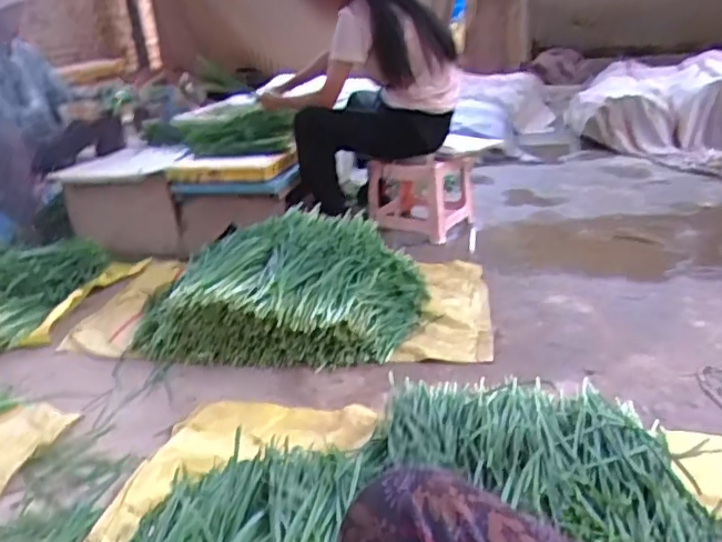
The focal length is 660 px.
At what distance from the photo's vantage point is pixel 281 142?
1991mm

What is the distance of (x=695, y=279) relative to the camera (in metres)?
1.672

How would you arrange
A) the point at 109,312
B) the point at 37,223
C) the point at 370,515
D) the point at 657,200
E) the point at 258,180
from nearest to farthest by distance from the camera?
the point at 370,515, the point at 109,312, the point at 258,180, the point at 37,223, the point at 657,200

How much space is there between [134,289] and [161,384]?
0.529 meters

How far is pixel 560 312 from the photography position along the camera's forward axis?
158.1 centimetres

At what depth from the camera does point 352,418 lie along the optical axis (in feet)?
3.801

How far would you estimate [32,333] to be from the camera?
59.78 inches

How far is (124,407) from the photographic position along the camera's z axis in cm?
127.8

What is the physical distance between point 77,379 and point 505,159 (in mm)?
2026

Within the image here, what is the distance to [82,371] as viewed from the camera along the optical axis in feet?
4.603

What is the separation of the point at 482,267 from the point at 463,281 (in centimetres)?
10.3

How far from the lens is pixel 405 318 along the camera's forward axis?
4.962ft

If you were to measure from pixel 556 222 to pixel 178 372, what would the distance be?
1.432m

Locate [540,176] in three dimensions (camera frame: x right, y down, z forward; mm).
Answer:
(752, -397, 2758)

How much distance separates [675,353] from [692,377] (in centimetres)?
8.3

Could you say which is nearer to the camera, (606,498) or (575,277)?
(606,498)

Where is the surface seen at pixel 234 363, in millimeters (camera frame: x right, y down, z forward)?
(-273, 200, 1431)

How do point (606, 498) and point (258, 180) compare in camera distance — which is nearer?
point (606, 498)

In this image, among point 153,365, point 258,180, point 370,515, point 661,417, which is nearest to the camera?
point 370,515

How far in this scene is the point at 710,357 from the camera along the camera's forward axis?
1.317m

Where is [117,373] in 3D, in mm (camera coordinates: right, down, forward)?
(-509, 214, 1381)

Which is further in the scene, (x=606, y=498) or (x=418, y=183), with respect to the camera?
(x=418, y=183)

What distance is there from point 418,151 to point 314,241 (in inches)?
21.54
